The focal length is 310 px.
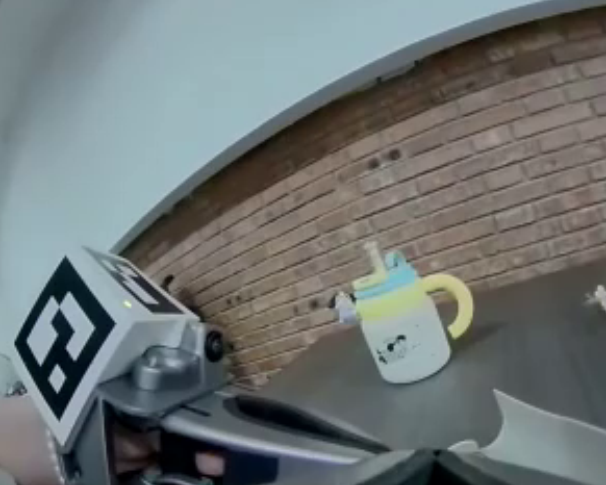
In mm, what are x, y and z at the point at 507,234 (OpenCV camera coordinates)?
(556, -43, 759)

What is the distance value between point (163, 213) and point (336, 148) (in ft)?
2.758

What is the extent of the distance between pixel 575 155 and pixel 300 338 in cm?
110.7

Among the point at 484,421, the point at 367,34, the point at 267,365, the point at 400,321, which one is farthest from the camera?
the point at 267,365

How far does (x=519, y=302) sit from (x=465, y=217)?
37.9 cm

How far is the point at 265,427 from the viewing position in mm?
131

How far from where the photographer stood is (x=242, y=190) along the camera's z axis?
1252 millimetres

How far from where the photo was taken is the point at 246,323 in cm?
134.0

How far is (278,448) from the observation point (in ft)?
0.373

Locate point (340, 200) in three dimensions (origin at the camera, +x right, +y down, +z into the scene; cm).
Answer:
(11.6, -13.5, 103.9)

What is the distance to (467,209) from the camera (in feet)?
2.686

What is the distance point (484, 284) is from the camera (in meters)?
0.805

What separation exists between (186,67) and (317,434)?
1.333 m

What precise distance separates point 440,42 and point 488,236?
1.811 feet

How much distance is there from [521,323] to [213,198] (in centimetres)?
120.4

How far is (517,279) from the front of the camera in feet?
2.456

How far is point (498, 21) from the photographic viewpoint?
2.118 feet

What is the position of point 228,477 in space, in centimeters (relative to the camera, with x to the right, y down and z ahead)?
(-3.8, 9.1, 11.3)

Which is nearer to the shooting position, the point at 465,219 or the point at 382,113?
the point at 465,219

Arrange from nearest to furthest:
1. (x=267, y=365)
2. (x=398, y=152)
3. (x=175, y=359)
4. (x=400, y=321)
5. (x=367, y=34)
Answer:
(x=175, y=359) < (x=400, y=321) < (x=367, y=34) < (x=398, y=152) < (x=267, y=365)

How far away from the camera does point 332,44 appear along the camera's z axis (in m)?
0.862

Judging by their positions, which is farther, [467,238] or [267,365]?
[267,365]

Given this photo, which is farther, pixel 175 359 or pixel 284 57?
pixel 284 57
